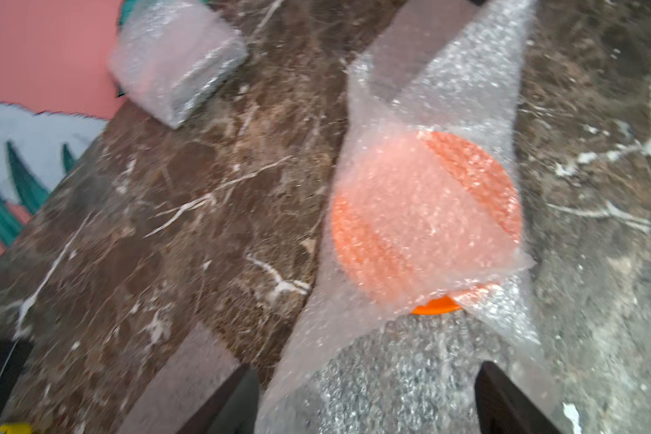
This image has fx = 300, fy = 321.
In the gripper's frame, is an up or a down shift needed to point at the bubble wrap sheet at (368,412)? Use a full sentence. For pointing at the bubble wrap sheet at (368,412), the required vertical shift in the gripper frame is down.
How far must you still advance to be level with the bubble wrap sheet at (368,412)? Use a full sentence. To be level with the bubble wrap sheet at (368,412), the gripper must still advance 3 in.
